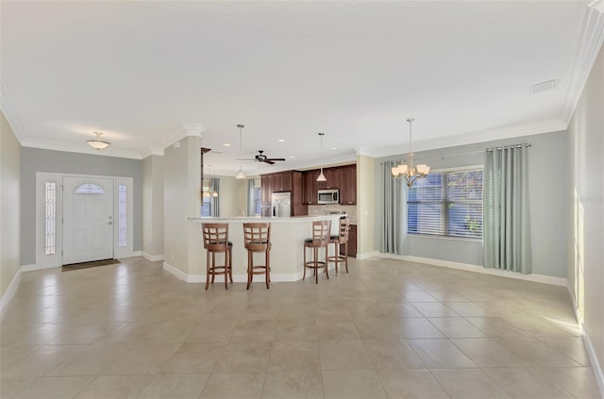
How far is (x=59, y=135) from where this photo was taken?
527cm

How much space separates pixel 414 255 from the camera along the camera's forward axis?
6352 mm

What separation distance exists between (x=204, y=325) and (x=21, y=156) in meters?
5.72

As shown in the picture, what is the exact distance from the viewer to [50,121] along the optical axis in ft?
14.4

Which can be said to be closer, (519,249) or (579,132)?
(579,132)

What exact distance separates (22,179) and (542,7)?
27.5ft

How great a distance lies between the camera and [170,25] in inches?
80.7

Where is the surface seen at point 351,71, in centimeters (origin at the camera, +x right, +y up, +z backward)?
(51, 133, -276)

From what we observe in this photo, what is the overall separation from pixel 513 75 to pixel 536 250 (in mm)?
3428

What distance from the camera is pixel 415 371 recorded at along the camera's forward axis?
2.22 meters

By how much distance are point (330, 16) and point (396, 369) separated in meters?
2.86

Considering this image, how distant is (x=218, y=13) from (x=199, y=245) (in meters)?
3.89

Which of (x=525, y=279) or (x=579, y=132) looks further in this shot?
(x=525, y=279)

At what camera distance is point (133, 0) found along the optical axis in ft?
5.90

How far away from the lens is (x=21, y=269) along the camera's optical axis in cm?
538

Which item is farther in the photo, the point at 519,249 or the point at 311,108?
the point at 519,249

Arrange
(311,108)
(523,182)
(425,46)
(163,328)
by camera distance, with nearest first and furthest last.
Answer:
1. (425,46)
2. (163,328)
3. (311,108)
4. (523,182)

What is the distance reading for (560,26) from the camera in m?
2.10

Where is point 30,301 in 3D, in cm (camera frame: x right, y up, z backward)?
(-390, -147, -382)

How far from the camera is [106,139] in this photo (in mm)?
5566

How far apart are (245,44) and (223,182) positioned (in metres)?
8.65

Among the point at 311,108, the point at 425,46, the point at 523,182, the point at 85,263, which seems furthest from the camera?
the point at 85,263

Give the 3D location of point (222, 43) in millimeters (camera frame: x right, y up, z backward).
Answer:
(-684, 1336, -2279)
